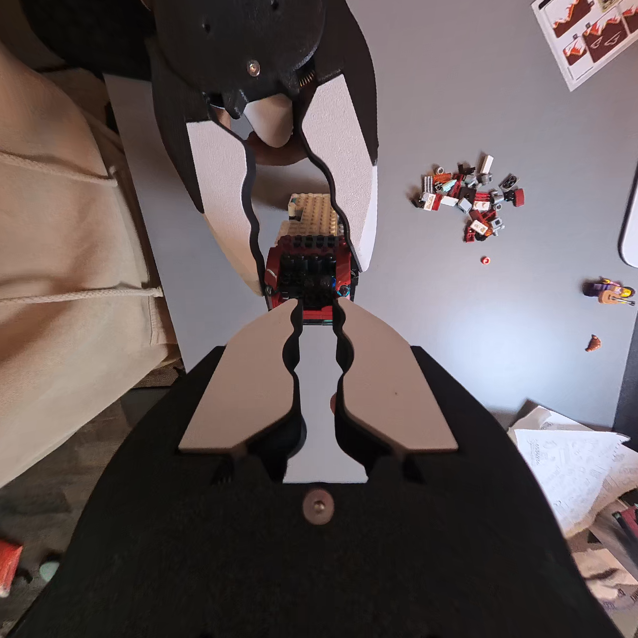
1. From this vantage point, how far off is the guitar at [605, 298], in inches?
About 11.6 in
2. Can you measure the model at [310, 269] to the guitar at [605, 298], in inches?
About 13.8 in
3. distance camera the model at [310, 269]
I need it in inches.
About 5.9 in
4. please estimate depth for pixel [322, 44]
I need it in inches.
About 4.6 in
5. Give me the range from the camera to the red round stud at [485, 260]. I need it in inches.
About 11.9 in
6. Can you tell how far pixel [101, 231] is from the camera, in inches?
About 10.1 in
